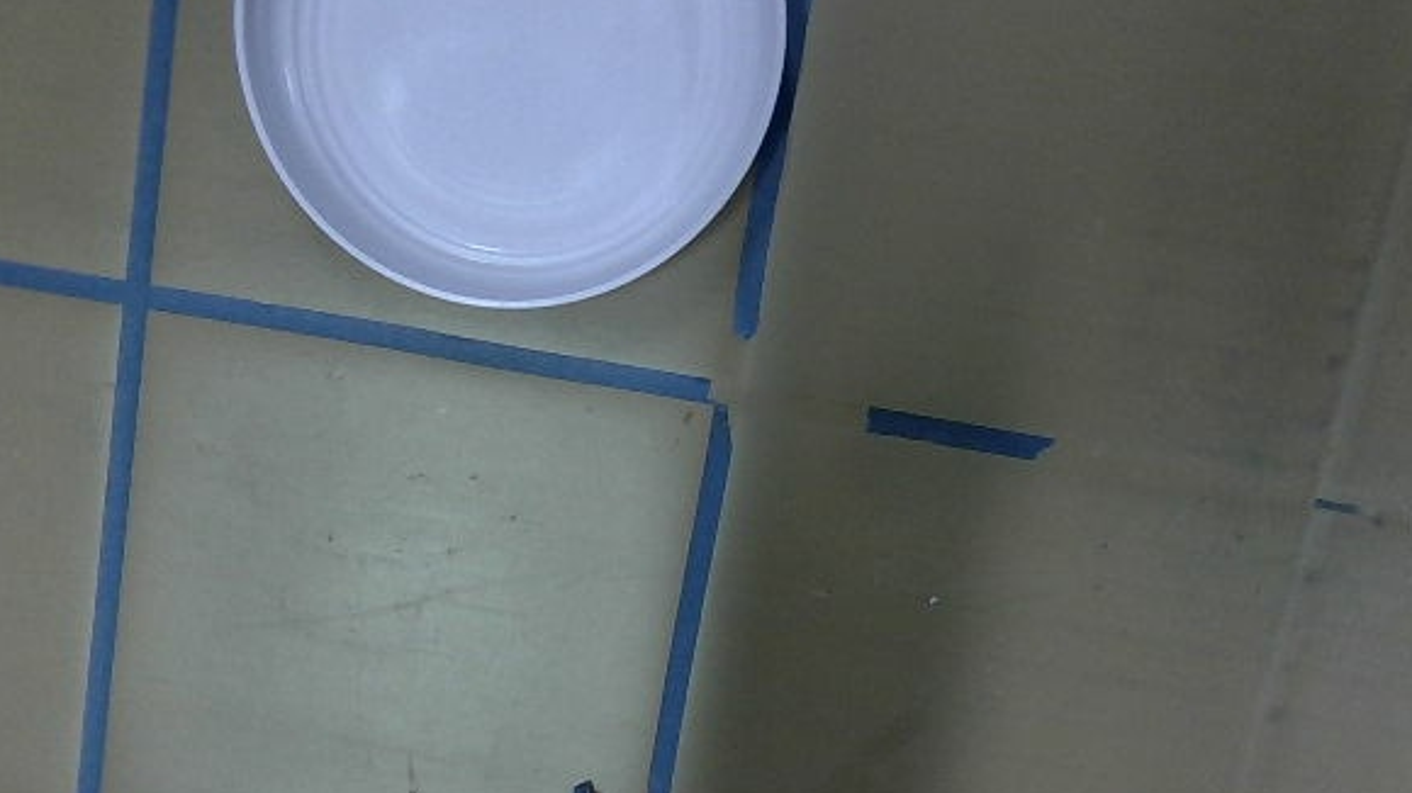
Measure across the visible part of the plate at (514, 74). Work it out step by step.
Actual span ≈ 19.6 cm
Opposite edges: (244, 90), (777, 90)
Apparent span = 777 - 244 = 533 px
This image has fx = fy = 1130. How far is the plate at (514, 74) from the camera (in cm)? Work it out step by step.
Distance = focal length · actual span / apparent span = 1130 · 19.6 / 533 = 41.6 cm
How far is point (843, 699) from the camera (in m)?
0.47
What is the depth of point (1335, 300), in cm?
43.9
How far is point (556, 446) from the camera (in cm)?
45.7
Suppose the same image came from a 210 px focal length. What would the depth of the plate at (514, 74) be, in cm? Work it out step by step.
Distance = focal length · actual span / apparent span = 210 · 19.6 / 533 = 7.7 cm
